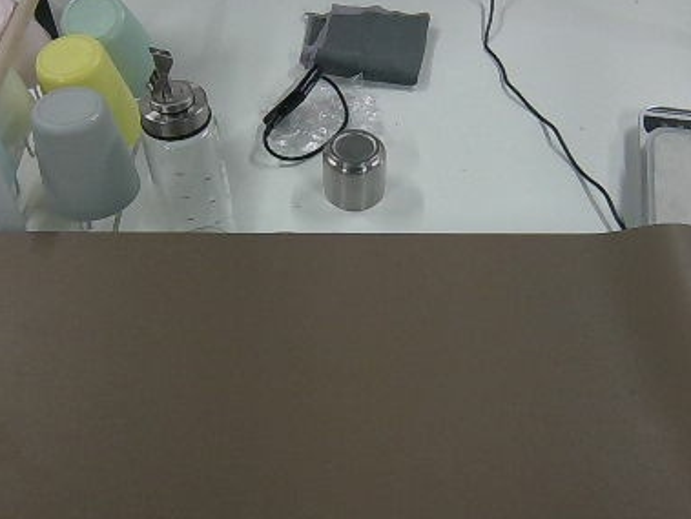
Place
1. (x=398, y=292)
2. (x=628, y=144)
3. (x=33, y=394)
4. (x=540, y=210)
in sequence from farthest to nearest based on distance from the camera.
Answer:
(x=628, y=144) > (x=540, y=210) > (x=398, y=292) > (x=33, y=394)

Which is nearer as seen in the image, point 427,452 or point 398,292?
point 427,452

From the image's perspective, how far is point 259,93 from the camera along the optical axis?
88.9cm

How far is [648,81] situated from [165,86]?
53.5 centimetres

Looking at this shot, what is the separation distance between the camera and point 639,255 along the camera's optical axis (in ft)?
1.956

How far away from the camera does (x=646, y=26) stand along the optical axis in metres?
0.956

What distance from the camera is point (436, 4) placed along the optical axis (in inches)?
39.00

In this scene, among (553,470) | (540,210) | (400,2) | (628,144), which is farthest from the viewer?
(400,2)

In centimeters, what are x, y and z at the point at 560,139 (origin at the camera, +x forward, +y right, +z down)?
(83.8, 21.2, -11.9)

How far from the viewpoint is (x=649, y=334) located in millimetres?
558

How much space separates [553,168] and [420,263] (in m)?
0.270

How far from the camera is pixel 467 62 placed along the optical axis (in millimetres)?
919

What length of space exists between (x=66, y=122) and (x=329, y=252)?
0.693ft

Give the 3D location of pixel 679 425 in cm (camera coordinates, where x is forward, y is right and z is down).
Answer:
(51.6, 20.4, 10.1)

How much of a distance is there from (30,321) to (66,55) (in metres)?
0.219

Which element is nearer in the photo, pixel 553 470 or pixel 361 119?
pixel 553 470

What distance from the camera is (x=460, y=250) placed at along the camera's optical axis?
1.999 feet

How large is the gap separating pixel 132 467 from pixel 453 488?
7.50 inches

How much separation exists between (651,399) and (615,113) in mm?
416

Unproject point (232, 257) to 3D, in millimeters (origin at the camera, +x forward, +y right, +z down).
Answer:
(606, -81, -1)

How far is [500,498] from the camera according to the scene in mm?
487

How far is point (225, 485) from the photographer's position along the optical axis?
49.5 cm

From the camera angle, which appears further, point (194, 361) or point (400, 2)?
point (400, 2)
